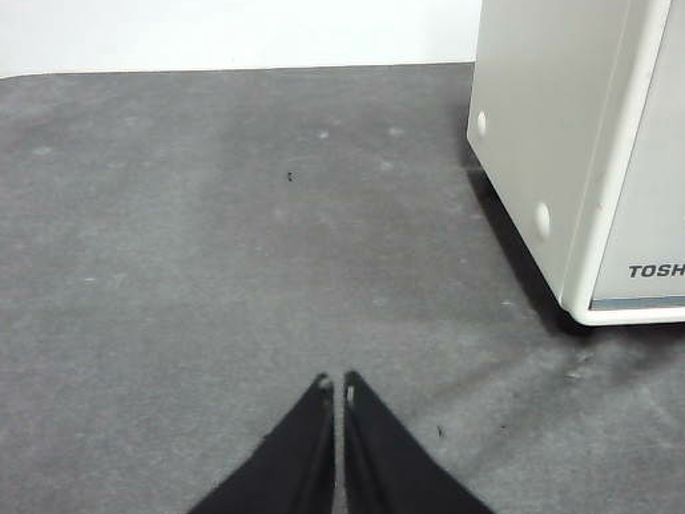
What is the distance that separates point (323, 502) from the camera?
98mm

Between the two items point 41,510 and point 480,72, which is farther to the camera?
point 480,72

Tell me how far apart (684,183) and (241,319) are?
21.6cm

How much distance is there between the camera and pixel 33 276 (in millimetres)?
360

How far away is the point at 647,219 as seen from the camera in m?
0.25

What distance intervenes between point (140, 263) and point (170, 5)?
1.327ft

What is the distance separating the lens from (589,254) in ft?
0.85

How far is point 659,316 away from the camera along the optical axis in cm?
27.8

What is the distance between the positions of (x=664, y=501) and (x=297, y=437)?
200 millimetres

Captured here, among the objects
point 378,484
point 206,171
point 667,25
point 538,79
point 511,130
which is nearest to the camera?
point 378,484

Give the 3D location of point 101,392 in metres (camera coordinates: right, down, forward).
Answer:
(-0.112, 0.063, 0.282)

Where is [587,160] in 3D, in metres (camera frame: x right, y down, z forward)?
(0.099, -0.040, 0.246)

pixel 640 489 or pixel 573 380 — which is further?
pixel 573 380

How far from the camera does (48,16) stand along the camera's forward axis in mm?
653

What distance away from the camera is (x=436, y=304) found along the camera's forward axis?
0.33m

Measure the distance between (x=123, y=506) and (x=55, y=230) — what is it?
0.23 meters

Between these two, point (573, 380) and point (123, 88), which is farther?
point (123, 88)

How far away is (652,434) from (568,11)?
0.599 ft

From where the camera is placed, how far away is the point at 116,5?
652 mm

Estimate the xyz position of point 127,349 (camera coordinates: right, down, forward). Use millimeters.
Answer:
(-109, 47, 306)

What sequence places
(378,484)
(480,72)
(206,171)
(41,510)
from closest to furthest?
(378,484) < (41,510) < (480,72) < (206,171)

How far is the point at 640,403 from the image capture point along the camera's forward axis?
10.71 inches

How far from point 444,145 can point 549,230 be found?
0.23m
